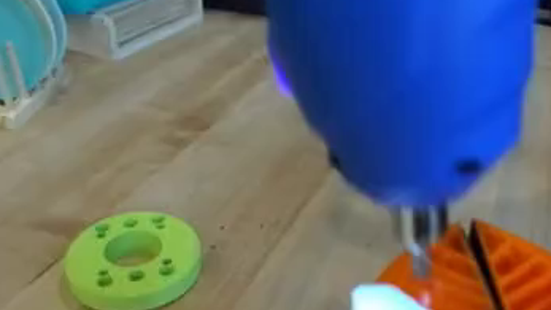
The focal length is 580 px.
<question>camera to the point at (45, 156) longer than camera to the point at (299, 217)? Yes or no?</question>
<answer>Yes</answer>
<question>what depth is the point at (361, 274) at
Report lengths in centimeters.</question>
<answer>40.8cm from the camera.</answer>
<question>Let me know the depth of the point at (194, 177). Report lengths in centimeters.</question>
<answer>Roughly 51.5cm.</answer>
<question>What's the distance to the point at (227, 183) from the camera position, in centimeters?</question>
<answer>Roughly 50.7cm.</answer>
<question>How far from the point at (207, 234) is the point at (361, 274), in centimeters?</question>
<answer>It's about 12.3cm.</answer>
